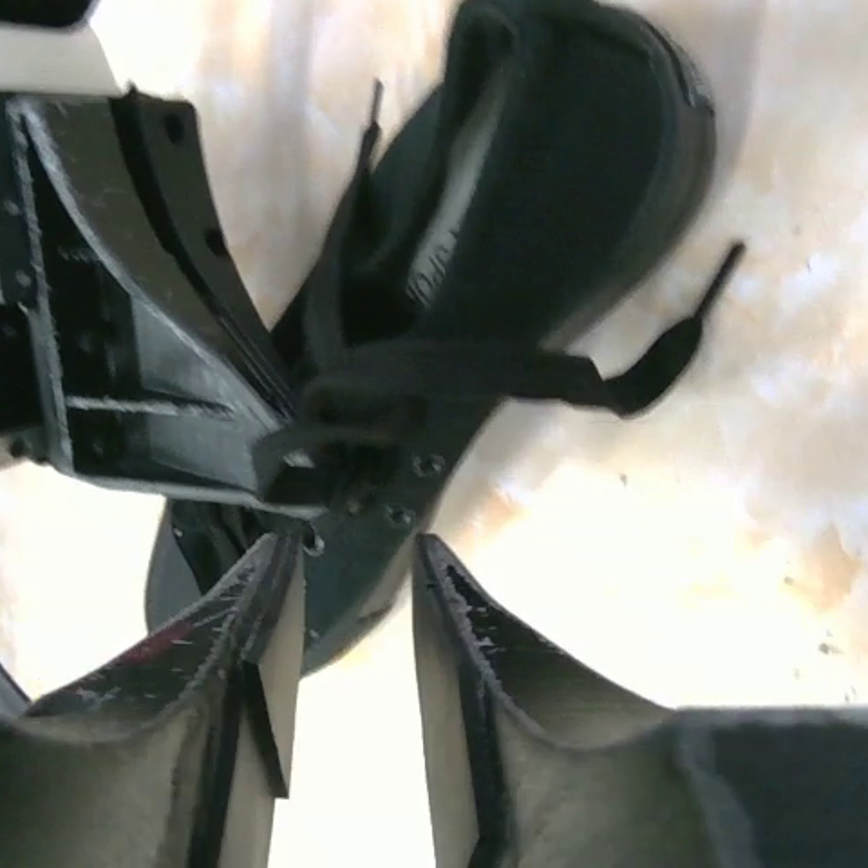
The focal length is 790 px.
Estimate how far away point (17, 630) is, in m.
0.48
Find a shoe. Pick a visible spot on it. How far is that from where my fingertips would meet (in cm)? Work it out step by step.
Where the fingertips would meet: at (351, 547), depth ≈ 14.9 cm
Shoe: at (528, 198), depth ≈ 16.0 cm
Ahead = object depth − fingertip depth = 16.0 − 14.9 = 1.1 cm
Right of the fingertips ≈ 3.6 cm
Down from the fingertips ≈ -7.0 cm
Distance = √(ahead² + right² + down²) = √(1.1² + 3.6² + (-7.0)²) = 7.9 cm
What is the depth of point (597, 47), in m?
0.15
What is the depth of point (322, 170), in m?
0.26
